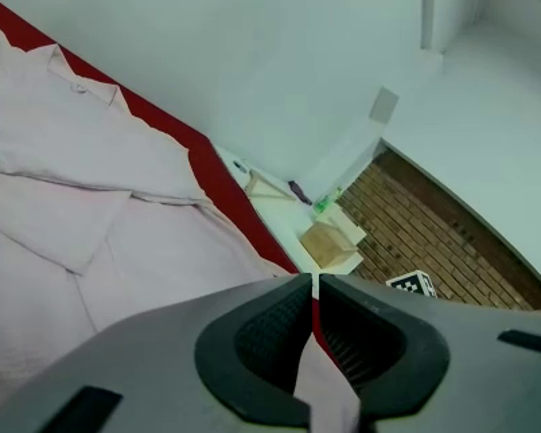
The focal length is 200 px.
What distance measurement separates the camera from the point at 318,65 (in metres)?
0.678

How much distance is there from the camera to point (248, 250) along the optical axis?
352mm

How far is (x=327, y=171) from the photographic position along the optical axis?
1.254 metres

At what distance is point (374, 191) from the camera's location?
1.288 meters

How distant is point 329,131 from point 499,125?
1175 mm

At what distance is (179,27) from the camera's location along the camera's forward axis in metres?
0.384

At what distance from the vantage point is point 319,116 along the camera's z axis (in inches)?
36.68

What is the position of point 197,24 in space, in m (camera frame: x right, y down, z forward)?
(-0.225, -0.491, 0.397)

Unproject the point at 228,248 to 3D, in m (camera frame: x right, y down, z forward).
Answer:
(-0.066, 0.050, 0.326)

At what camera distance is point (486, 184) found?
78.1 centimetres

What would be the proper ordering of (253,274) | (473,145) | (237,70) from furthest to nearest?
(473,145) → (237,70) → (253,274)

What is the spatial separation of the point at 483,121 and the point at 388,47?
0.816 meters

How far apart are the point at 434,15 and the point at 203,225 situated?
1.557 metres

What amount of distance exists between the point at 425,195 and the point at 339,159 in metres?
0.641

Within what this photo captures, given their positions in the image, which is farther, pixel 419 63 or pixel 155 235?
pixel 419 63

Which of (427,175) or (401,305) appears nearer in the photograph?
(401,305)

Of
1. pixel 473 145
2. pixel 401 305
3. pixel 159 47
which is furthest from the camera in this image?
pixel 473 145

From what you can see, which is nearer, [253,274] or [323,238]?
[253,274]

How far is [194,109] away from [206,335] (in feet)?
2.281

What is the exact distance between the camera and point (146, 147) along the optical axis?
345mm

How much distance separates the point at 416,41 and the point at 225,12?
1.262 m

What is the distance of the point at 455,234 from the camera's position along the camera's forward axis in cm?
98.0

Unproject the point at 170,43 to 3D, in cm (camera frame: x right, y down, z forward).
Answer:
(-29.1, -43.4, 40.9)
